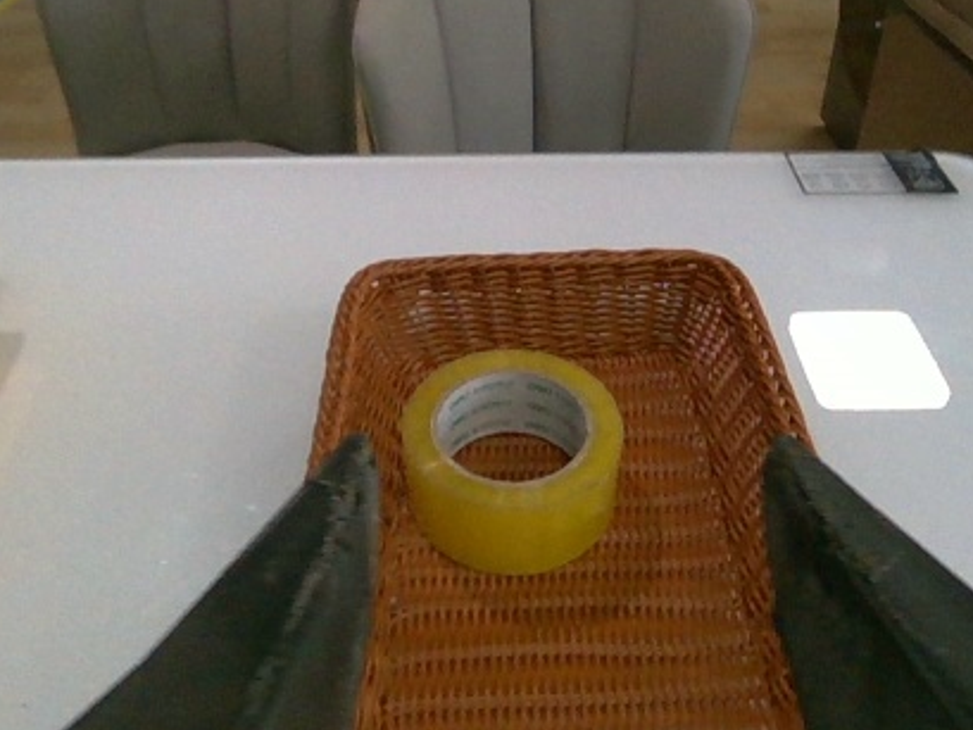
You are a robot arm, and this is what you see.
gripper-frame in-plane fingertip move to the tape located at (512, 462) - right: 0.1 inches, then down: 11.7 inches
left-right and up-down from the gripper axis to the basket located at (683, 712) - right: 2.9 inches, then down: 12.2 inches
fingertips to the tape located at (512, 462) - 17.2 inches
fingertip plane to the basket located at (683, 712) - 7.0 inches
